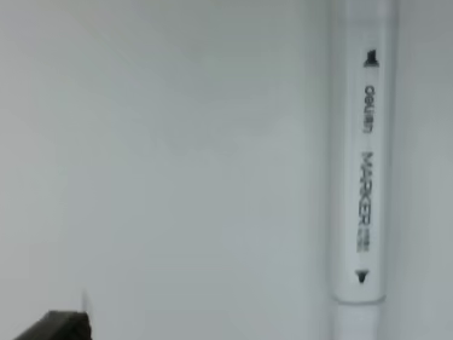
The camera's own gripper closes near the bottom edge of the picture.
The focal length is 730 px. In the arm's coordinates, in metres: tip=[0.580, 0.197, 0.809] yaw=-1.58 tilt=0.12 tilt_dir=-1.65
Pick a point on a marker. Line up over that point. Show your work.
Marker: at (361, 134)
Spot straight below the gripper: (284, 156)
Error right in the image: about 0.018 m
Error up in the image: about 0.009 m
Image right, in the arm's axes = (cos(yaw), sin(yaw)) = (cos(-1.58), sin(-1.58)) = (-0.009, -1.000)
Image up, in the arm's axes = (-sin(yaw), cos(yaw)) = (1.000, -0.009)
Move = error right * image right + error up * image up = 0.018 * (-0.009, -1.000) + 0.009 * (1.000, -0.009) = (0.009, -0.018) m
New position = tip + move = (0.580, 0.197) + (0.009, -0.018) = (0.589, 0.179) m
Length of the move = sqrt(0.009^2 + (-0.018)^2) = 0.02012 m
Lined up before the move (within 0.02 m)? 0.02012 >= 0.02, so no
